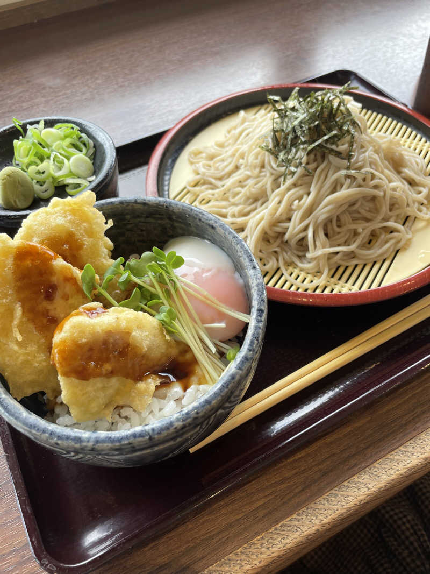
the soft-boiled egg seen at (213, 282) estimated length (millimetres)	52
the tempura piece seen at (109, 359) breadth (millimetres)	48
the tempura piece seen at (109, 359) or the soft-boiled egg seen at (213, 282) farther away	soft-boiled egg
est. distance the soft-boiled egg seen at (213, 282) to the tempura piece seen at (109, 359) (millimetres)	74
